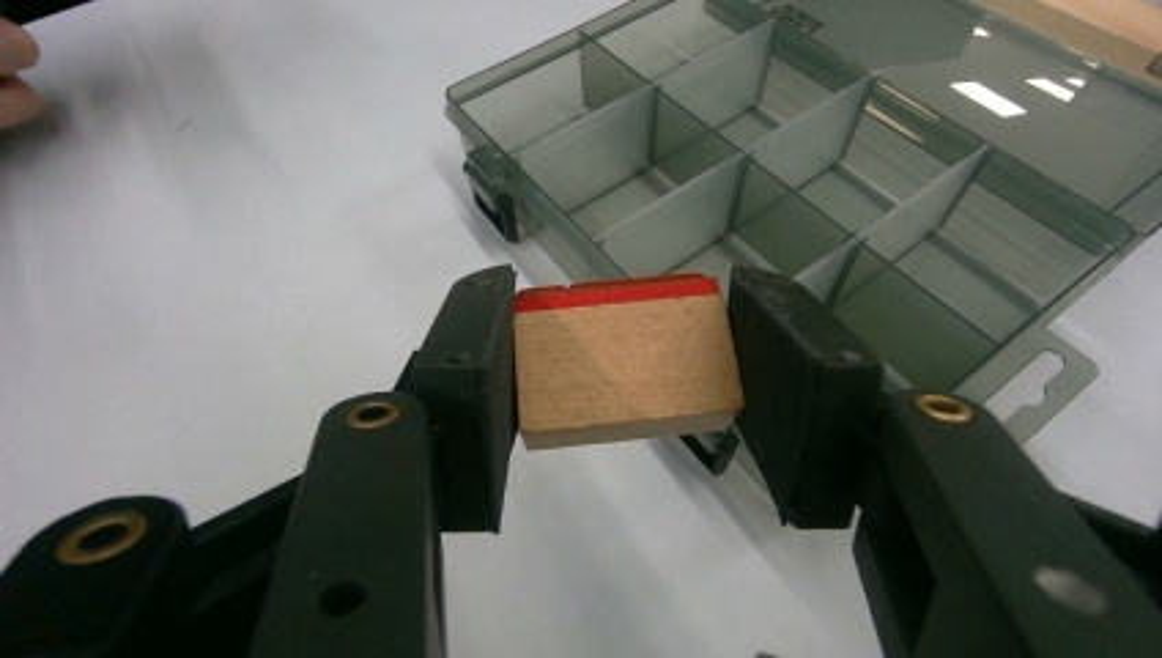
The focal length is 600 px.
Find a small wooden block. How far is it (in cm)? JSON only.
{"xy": [623, 374], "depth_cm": 9.4}
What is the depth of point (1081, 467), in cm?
17.9
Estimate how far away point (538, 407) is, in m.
0.092
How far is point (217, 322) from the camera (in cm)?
22.7
